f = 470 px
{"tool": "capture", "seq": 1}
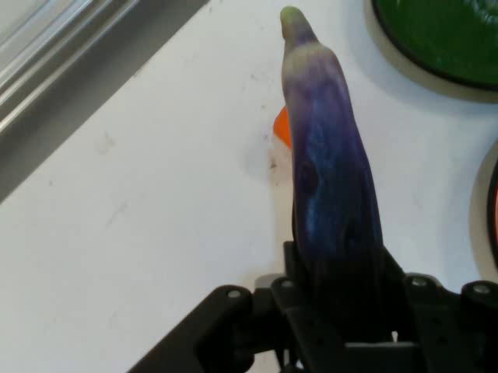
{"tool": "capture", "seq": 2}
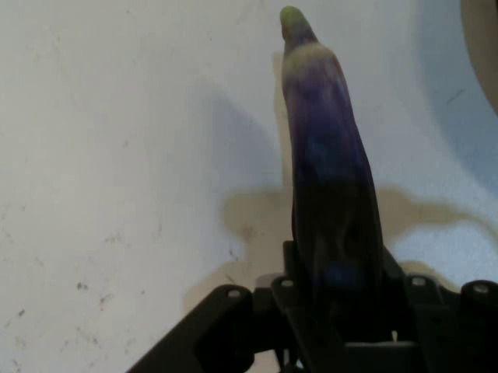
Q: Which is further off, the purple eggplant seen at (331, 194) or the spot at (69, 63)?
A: the spot at (69, 63)
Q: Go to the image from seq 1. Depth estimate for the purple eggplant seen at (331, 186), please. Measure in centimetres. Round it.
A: 15 cm
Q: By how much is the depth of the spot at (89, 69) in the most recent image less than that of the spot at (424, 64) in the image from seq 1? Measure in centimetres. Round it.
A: 11 cm
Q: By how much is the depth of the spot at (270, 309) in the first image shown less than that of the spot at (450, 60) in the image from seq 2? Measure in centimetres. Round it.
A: 9 cm
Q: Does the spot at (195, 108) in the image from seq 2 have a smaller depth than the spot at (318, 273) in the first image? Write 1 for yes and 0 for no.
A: 0
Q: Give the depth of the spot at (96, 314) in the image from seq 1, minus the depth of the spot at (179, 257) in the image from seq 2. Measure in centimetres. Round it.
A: 17 cm
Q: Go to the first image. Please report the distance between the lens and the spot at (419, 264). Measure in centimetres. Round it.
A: 37 cm
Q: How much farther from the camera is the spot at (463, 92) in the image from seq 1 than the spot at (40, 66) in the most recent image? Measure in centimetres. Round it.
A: 12 cm
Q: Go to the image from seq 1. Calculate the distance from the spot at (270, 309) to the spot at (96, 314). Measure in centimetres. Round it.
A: 33 cm
